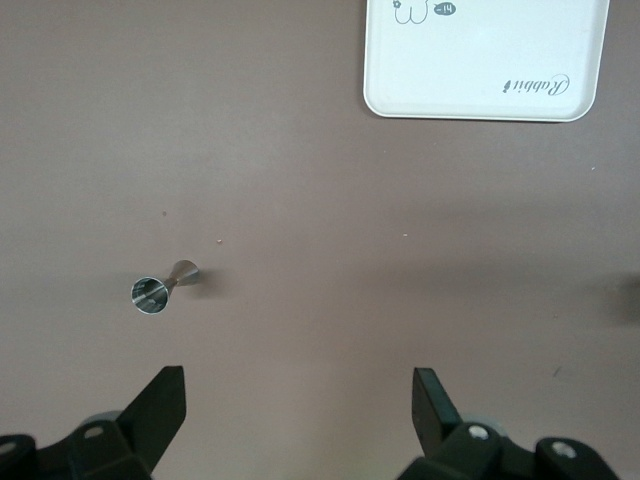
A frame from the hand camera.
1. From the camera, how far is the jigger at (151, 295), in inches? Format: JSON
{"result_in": 19.2}
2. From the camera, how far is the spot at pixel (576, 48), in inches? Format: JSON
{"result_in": 20.1}
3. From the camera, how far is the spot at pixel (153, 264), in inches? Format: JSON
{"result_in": 23.2}
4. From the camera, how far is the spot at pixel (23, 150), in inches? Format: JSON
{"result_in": 22.2}
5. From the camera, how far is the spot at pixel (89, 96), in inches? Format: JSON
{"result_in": 21.5}
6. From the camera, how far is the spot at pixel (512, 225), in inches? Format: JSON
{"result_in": 22.0}
